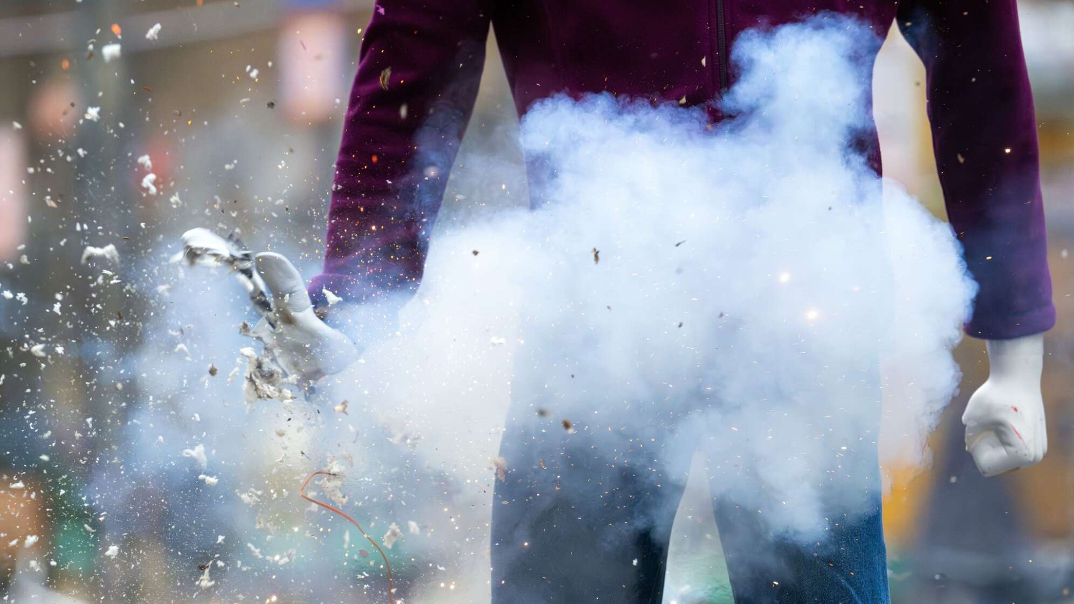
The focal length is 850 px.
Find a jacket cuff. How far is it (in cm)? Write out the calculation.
Position in the image: (1012, 324)
Endpoints: (965, 331), (1055, 318)
Apparent span = √((1055 − 965)² + (331 − 318)²) = 91 px
Physical span ≈ 9.6 cm
Distance = focal length × physical span ÷ apparent span = 850 × 9.6 ÷ 91 = 89.7 cm
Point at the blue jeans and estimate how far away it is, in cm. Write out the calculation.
Position in the image: (630, 518)
Endpoints: (494, 499), (884, 560)
Apparent span = √((884 − 494)² + (560 − 499)²) = 395 px
Physical span ≈ 40.7 cm
Distance = focal length × physical span ÷ apparent span = 850 × 40.7 ÷ 395 = 87.6 cm
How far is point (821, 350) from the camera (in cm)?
89.7
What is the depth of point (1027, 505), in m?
0.981
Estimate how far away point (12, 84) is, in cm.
108.2
